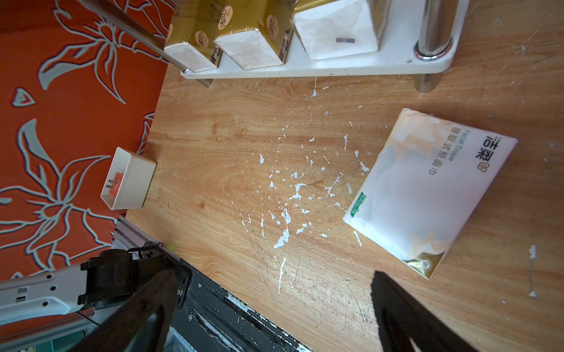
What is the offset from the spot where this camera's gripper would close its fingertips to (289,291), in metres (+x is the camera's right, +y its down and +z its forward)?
(0.019, 0.114, 0.197)

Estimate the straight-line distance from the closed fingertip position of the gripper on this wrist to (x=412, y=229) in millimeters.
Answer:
155

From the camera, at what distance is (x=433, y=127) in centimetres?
19.2

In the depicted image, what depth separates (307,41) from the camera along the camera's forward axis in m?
0.240

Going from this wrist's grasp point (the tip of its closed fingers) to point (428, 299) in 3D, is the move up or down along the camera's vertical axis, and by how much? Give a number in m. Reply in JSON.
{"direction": "down", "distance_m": 0.077}

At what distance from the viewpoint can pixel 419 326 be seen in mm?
67

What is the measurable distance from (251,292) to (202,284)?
0.123 meters

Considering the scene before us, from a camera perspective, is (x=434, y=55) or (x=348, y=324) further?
(x=348, y=324)

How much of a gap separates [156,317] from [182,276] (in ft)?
1.273

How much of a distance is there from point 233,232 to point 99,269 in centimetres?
22.9

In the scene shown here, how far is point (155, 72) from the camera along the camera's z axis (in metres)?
0.679

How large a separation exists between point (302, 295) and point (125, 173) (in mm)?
518

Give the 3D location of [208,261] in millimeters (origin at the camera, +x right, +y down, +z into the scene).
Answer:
(-135, 165, 391)

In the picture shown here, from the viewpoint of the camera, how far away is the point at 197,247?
415 millimetres

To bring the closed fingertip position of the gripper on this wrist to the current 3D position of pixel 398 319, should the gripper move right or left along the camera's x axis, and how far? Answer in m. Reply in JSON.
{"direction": "right", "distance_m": 0.048}

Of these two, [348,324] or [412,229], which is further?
[348,324]

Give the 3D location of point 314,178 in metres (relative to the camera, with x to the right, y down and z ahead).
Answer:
(0.060, 0.010, 0.307)

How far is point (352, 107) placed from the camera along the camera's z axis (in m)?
0.299

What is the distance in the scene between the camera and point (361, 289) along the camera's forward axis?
0.799ft

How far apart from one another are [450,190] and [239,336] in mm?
351

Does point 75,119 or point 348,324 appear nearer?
point 348,324

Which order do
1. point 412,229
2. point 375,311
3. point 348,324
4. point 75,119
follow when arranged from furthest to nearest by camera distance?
point 75,119, point 348,324, point 412,229, point 375,311

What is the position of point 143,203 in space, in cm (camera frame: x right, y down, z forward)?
(-38.5, 8.7, 57.5)

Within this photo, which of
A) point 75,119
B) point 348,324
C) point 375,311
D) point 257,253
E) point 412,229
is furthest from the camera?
point 75,119

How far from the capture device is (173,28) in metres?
0.355

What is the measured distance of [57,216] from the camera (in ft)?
1.758

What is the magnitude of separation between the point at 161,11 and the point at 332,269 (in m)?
0.912
